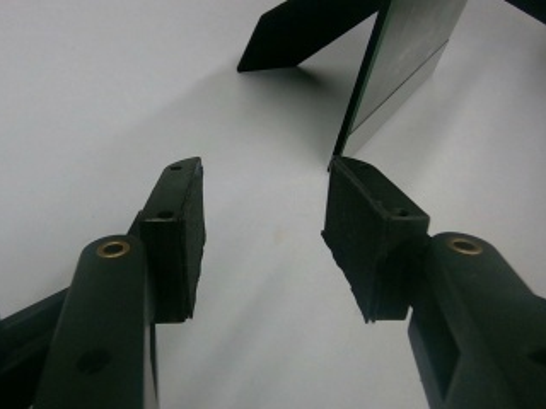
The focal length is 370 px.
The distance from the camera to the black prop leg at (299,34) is twenty-four centimetres.
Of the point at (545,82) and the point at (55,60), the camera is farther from the point at (545,82).
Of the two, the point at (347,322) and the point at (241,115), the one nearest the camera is the point at (347,322).
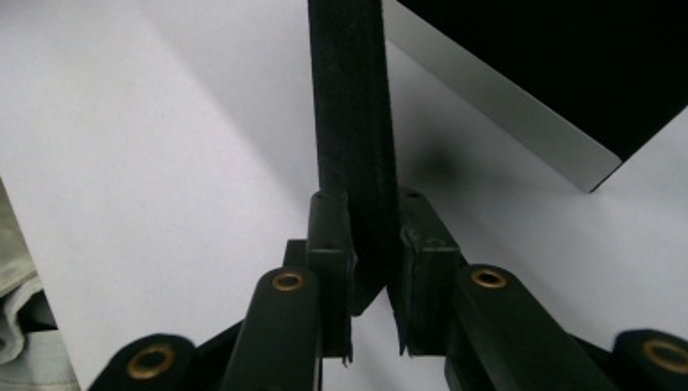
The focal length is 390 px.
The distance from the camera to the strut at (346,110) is nine centimetres.
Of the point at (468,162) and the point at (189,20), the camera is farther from the point at (189,20).
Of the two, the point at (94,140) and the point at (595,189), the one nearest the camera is the point at (595,189).
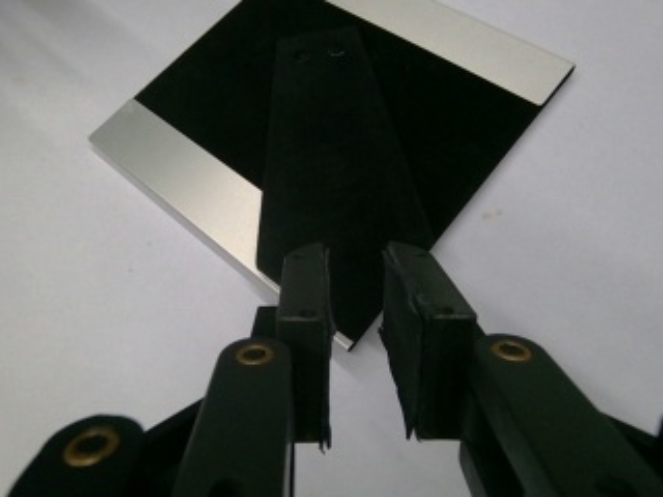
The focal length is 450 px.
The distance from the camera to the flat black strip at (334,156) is nineteen centimetres.
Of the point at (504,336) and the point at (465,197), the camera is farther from the point at (465,197).
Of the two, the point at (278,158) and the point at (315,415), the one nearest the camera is the point at (315,415).
